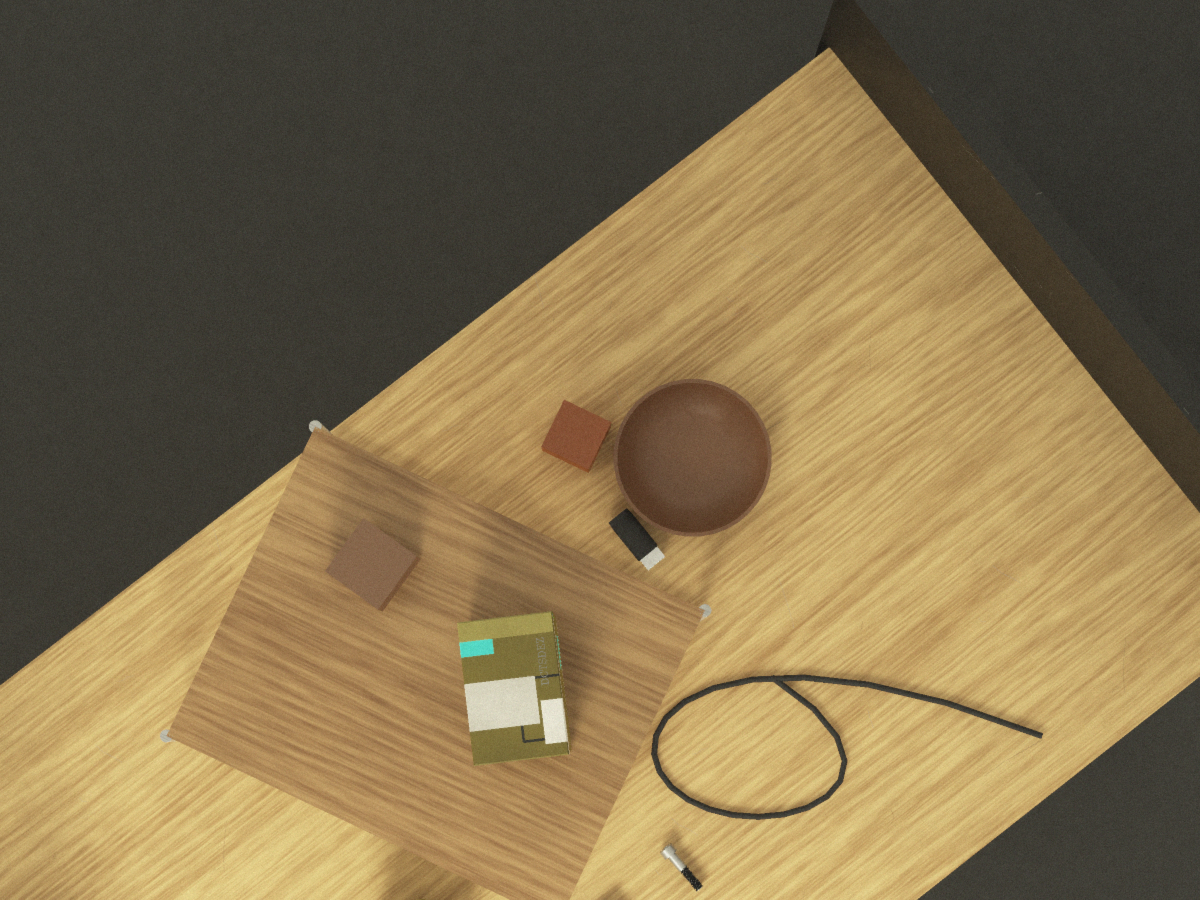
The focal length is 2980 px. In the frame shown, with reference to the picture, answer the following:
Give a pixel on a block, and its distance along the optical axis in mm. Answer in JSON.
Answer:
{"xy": [576, 436], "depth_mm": 2292}

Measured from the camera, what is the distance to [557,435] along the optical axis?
2.292 meters

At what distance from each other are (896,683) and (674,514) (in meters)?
0.217

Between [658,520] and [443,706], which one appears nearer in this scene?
[443,706]

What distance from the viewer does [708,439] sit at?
7.639 ft

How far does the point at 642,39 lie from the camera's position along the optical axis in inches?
119.12

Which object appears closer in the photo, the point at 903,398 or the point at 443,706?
the point at 443,706

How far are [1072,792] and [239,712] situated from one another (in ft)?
3.684

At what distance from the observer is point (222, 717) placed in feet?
6.962

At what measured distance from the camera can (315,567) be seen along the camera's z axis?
6.990ft

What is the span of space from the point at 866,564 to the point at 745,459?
0.410 feet

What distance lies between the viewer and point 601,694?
212.3cm

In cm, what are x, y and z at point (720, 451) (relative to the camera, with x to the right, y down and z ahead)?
(9.4, 0.1, 232.8)

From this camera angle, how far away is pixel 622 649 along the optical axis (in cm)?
212.6

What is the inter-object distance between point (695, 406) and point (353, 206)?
0.788m

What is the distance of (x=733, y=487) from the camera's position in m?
2.322

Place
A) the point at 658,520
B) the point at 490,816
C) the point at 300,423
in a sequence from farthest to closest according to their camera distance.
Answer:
the point at 300,423 → the point at 658,520 → the point at 490,816

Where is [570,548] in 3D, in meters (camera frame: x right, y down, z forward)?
(-0.021, 0.070, 2.131)

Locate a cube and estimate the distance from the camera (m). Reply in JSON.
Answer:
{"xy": [372, 565], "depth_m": 2.084}
